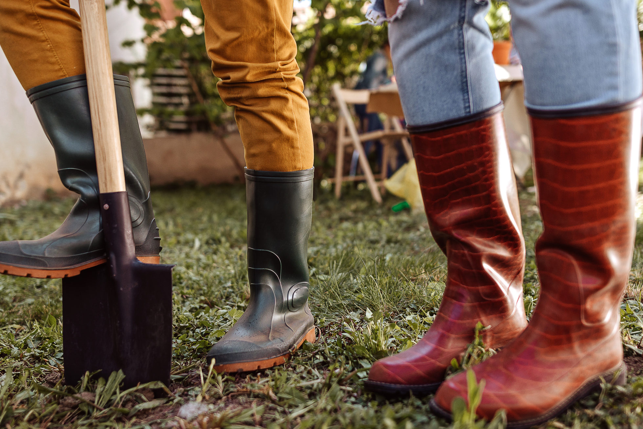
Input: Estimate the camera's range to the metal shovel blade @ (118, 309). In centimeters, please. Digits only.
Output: 98.6
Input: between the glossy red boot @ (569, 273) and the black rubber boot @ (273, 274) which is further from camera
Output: black rubber boot
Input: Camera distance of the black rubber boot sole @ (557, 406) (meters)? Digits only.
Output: 0.815
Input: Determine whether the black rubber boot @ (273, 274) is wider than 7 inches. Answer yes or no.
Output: no
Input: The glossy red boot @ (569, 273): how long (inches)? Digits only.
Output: 15.3
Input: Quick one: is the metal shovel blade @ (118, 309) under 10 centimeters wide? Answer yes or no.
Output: no
